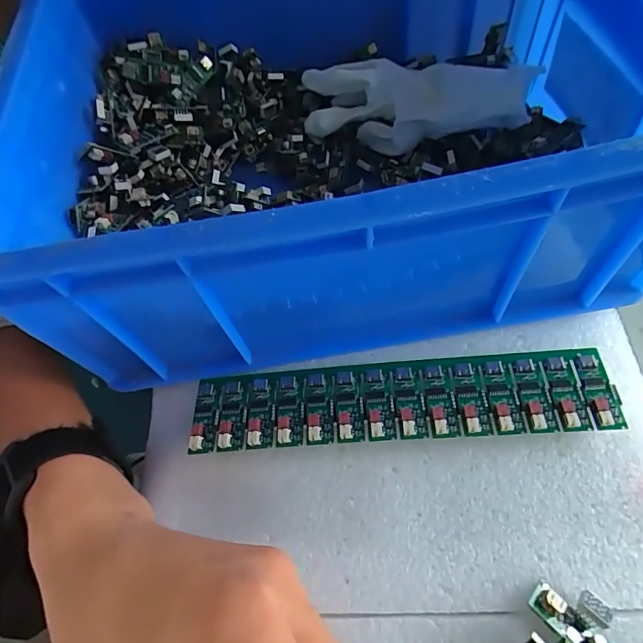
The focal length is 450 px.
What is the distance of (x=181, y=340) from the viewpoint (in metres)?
0.242

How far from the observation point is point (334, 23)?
34.7 centimetres

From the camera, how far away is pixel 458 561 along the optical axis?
0.684 feet

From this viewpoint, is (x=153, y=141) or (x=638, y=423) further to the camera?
(x=153, y=141)

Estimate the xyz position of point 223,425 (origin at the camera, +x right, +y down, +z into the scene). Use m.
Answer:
(-0.052, 0.055, 0.240)

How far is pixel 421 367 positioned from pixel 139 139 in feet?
0.758

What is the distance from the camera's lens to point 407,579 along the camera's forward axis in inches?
8.14

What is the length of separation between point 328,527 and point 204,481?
7.3 centimetres

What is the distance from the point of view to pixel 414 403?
0.235 m

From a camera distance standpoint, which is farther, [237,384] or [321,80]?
[321,80]

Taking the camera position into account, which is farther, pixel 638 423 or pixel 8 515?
pixel 638 423

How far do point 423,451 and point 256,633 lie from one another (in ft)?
0.394

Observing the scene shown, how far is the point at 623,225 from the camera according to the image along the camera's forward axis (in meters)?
0.204

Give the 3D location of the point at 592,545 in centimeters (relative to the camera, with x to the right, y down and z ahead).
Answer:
(12.4, 10.3, 20.6)

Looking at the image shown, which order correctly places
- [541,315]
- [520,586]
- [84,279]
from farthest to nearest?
[541,315] → [520,586] → [84,279]

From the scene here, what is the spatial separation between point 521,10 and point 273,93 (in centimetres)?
18.7

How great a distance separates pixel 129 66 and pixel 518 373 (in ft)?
1.058

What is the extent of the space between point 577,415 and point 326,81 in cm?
27.4

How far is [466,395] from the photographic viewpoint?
234 millimetres

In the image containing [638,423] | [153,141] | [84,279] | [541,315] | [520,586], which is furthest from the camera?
[153,141]

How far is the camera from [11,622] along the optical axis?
21.6cm

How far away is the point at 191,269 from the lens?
0.576 ft

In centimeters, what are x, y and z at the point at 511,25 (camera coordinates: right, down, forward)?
(13.9, -21.7, 32.9)
